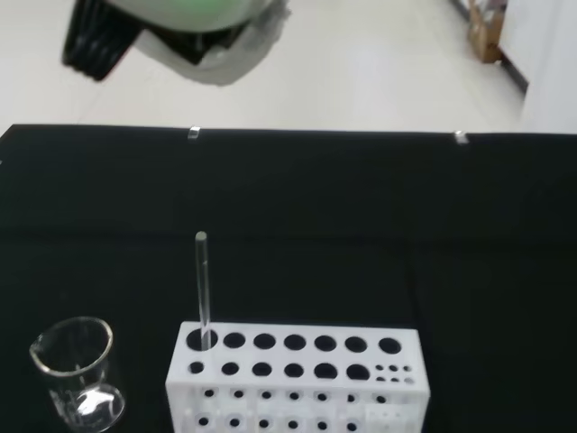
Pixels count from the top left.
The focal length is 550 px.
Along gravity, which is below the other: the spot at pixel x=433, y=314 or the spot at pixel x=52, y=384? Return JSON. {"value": "spot at pixel x=433, y=314"}
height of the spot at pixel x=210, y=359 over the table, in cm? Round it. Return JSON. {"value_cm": 9}
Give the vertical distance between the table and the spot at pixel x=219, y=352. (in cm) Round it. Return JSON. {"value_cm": 9}
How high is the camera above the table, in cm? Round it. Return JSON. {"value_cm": 49}
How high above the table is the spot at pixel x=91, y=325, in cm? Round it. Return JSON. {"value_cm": 9}
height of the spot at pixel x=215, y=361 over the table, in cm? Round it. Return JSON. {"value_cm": 9}
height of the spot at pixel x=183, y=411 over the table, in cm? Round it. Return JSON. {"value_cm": 4}
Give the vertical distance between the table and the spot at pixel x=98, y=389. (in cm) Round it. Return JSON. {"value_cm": 6}
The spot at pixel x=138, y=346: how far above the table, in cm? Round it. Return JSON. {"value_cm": 0}
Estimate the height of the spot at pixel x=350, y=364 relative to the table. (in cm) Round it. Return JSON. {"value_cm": 9}
